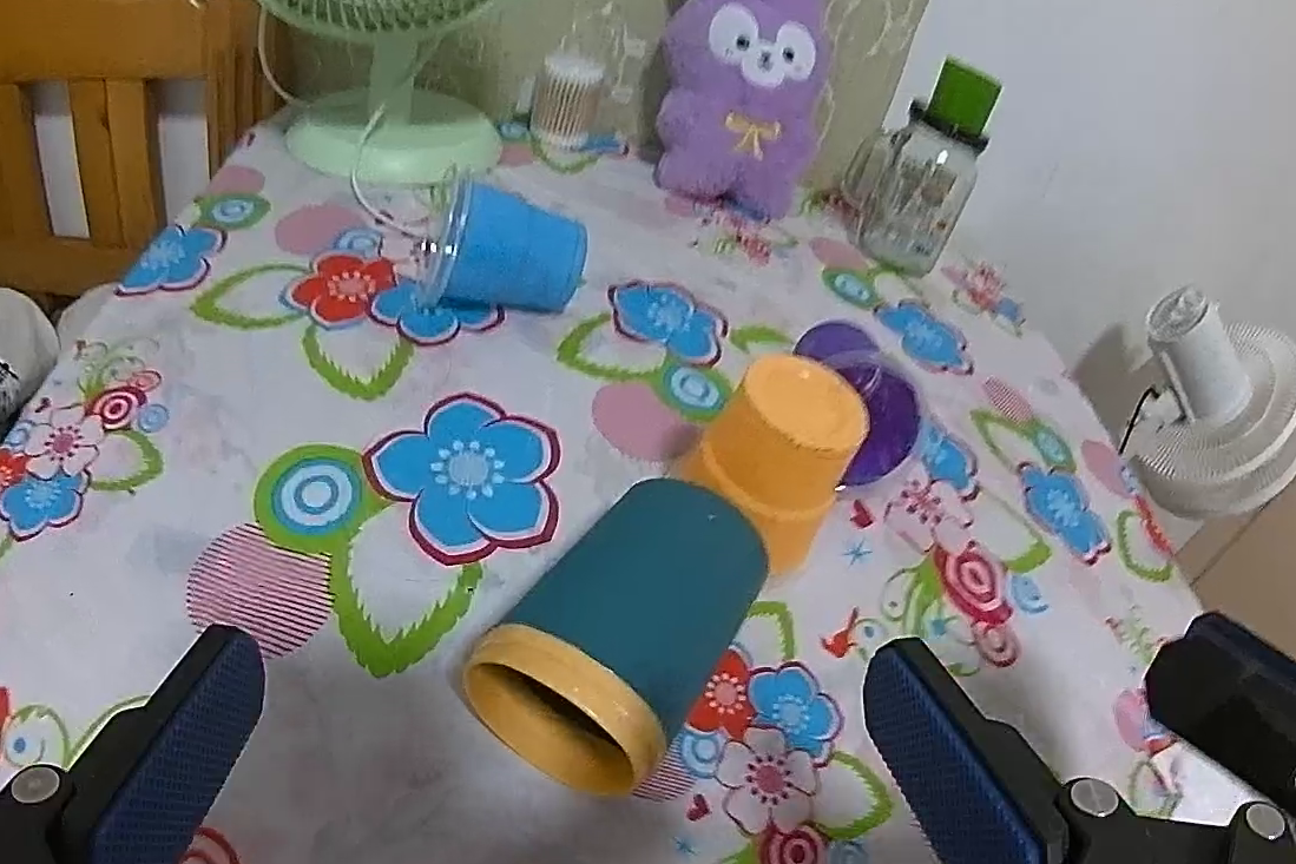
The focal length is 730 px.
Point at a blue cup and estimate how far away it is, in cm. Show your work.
Pixel: (502, 248)
Edges: (437, 236), (578, 287)
Size in the image = √((578 - 437)² + (287 - 236)²) = 150 px
True size ≈ 8.0 cm
Distance from the camera = focal length × true size / size in the image = 730 × 8.0 / 150 = 38.9 cm
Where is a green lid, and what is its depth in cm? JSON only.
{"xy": [967, 93], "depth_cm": 46.1}
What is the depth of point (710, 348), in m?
0.42
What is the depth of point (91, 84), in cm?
53.6
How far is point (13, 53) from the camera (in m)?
0.50
